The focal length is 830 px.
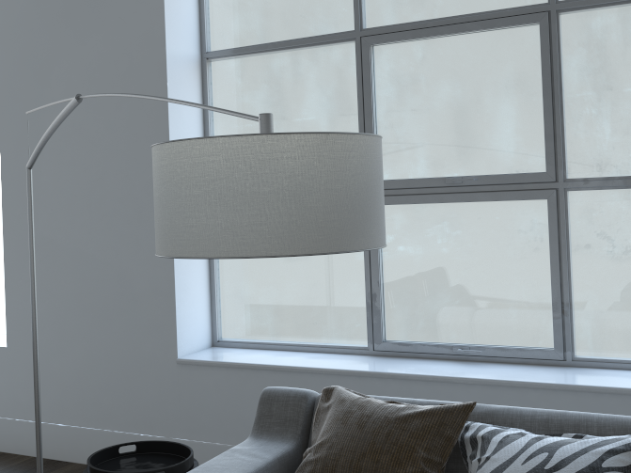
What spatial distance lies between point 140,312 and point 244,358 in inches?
23.9

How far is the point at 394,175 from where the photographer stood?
702 inches

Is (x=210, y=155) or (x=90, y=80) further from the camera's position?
(x=90, y=80)

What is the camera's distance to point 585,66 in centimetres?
1803

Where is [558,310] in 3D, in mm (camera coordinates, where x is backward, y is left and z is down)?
(-3694, -1045, 318)

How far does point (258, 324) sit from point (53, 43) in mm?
11440

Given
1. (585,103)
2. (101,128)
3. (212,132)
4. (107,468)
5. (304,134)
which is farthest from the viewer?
(585,103)

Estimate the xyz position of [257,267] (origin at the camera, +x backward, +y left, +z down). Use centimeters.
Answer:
(-1584, 111, 58)

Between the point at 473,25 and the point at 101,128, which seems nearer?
the point at 473,25

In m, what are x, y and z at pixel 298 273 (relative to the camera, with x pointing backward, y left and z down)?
(-16.50, 0.34, 0.72)

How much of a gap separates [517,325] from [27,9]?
1569cm

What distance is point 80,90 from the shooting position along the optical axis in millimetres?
4343

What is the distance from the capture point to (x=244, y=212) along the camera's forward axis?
53.3 inches

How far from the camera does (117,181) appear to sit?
4270mm

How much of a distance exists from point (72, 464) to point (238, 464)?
7.02 ft

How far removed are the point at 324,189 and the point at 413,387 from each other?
2.42m

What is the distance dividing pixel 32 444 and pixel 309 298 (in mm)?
11843

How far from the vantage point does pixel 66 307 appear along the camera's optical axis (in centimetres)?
446

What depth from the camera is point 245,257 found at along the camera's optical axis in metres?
1.35

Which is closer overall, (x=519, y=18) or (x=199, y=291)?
(x=519, y=18)

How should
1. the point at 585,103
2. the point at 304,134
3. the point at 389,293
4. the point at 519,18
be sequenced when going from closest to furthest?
the point at 304,134 < the point at 519,18 < the point at 389,293 < the point at 585,103

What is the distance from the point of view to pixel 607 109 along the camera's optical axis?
18650mm

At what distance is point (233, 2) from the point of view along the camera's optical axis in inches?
629
